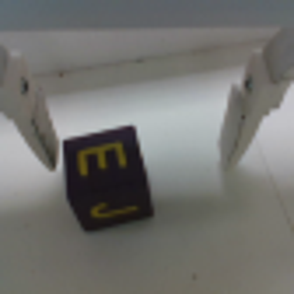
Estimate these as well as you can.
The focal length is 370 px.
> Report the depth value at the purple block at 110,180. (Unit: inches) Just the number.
5.9
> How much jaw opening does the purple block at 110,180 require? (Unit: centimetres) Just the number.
3.1
